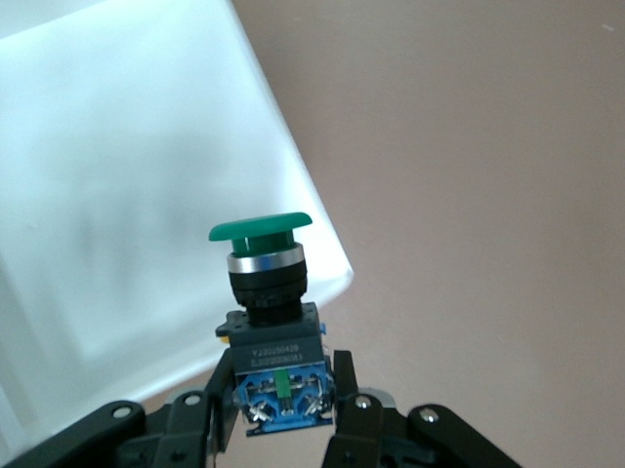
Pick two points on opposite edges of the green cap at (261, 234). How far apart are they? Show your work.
Actual span ≈ 1.3 cm
Endpoints: (259, 218), (264, 253)
Span in pixels = √((264 - 259)² + (253 - 218)²) = 35 px
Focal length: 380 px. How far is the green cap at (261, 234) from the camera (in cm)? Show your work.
Depth = focal length · actual span / span in pixels = 380 · 1.3 / 35 = 14.1 cm
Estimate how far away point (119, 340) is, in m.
0.28
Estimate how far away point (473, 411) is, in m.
0.36
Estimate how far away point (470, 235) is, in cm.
35.4
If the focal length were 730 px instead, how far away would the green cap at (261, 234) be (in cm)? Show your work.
Depth = focal length · actual span / span in pixels = 730 · 1.3 / 35 = 27.1 cm
